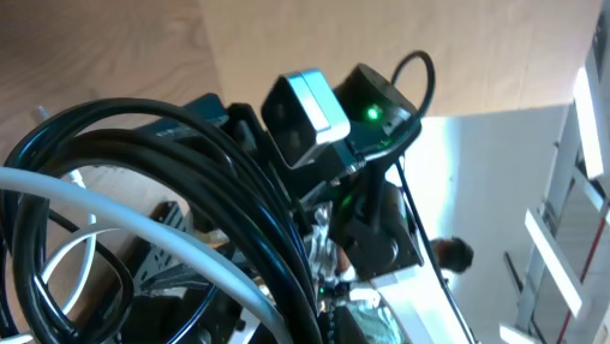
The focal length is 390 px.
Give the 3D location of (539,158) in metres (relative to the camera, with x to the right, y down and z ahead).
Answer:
(1.937, -0.112, 3.173)

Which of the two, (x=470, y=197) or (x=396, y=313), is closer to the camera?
(x=396, y=313)

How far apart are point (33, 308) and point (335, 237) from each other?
0.745ft

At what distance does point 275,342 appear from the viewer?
2.86 inches

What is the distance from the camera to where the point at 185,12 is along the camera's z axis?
0.73m

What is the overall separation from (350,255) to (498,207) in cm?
353.9

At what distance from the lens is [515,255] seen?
11.945 feet

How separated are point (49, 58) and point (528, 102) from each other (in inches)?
35.16

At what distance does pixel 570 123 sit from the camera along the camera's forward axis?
9.751 feet

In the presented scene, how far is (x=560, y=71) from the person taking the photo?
82.3cm

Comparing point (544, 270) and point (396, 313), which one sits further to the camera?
point (544, 270)

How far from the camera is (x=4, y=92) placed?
1.179ft

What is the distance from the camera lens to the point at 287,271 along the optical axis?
0.08 meters

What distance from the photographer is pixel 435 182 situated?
3.33 m

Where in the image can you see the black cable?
(201,201)

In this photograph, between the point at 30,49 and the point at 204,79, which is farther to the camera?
the point at 204,79

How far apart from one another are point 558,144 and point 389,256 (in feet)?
11.19

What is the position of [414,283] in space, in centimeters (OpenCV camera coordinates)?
(9.6, 9.7, 33.5)

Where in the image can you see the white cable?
(105, 207)
